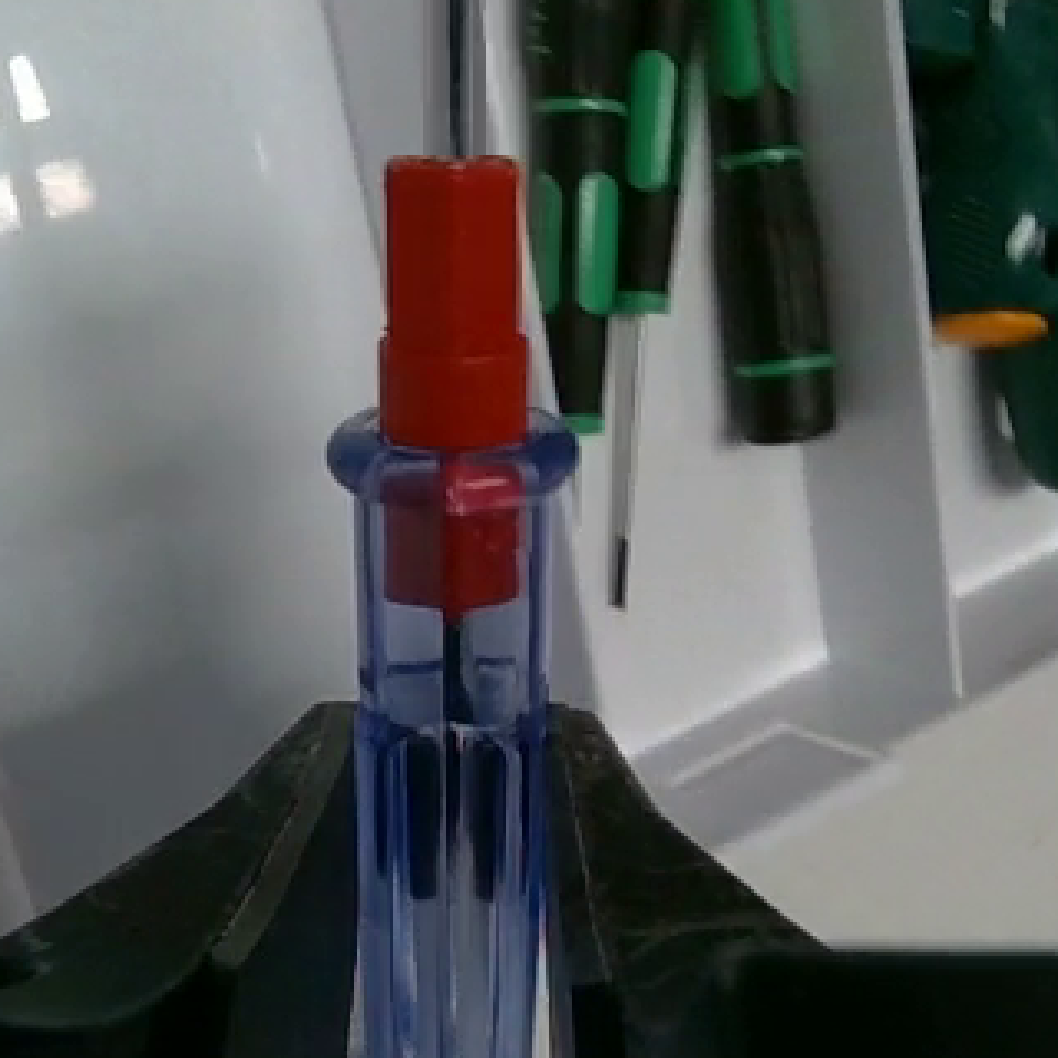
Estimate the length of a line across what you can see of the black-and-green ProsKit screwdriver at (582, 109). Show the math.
True span ≈ 1.4 cm
Edge pixels: (533, 109), (626, 109)
Span in pixels = 626 - 533 = 93 px
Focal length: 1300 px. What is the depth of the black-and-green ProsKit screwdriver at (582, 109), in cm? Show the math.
Distance = focal length * true span / span in pixels = 1300 * 1.4 / 93 = 19.6 cm
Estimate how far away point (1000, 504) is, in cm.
28.1
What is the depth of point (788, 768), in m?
0.222
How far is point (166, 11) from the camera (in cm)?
17.2
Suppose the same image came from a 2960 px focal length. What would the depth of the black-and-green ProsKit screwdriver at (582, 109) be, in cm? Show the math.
Distance = focal length * true span / span in pixels = 2960 * 1.4 / 93 = 44.6 cm
